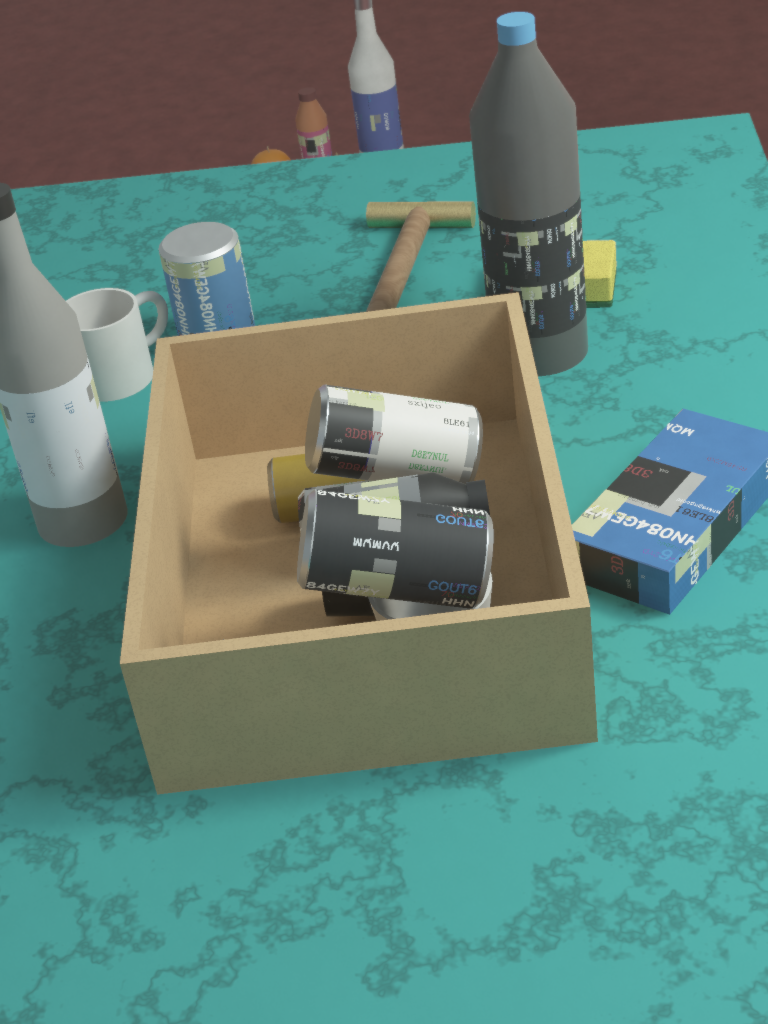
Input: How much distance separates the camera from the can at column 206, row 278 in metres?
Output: Estimated at 1.5 m.
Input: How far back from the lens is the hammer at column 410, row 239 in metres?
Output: Its depth is about 1.7 m.
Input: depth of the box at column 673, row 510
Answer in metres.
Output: Depth: 1.3 m.
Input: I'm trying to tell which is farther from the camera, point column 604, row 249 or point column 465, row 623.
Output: That would be point column 604, row 249.
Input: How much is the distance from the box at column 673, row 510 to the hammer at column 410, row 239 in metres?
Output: About 0.5 m.
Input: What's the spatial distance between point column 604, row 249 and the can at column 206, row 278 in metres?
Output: The distance is about 0.4 m.
